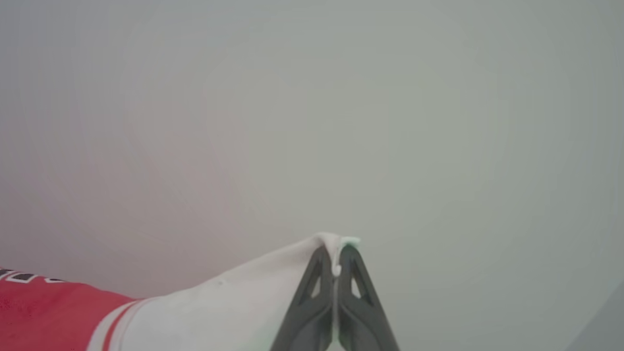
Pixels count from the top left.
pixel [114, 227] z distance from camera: 14 inches.
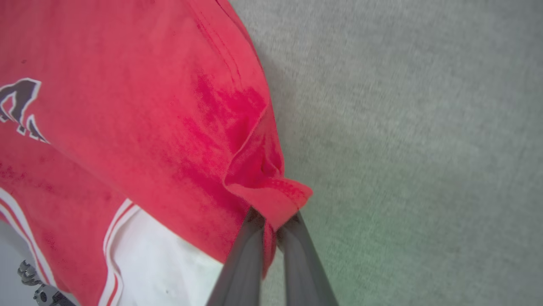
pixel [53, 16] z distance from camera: 6 inches.
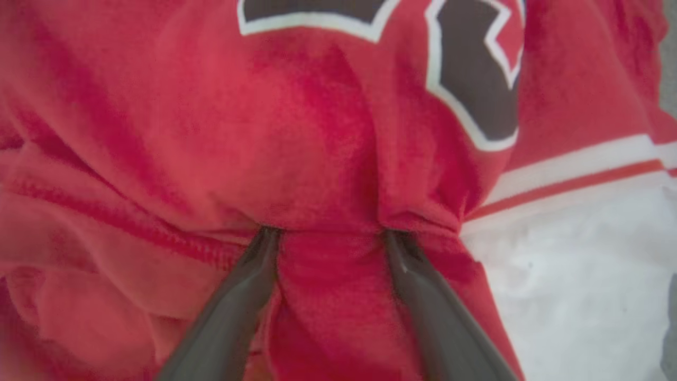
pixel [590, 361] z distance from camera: 3 inches.
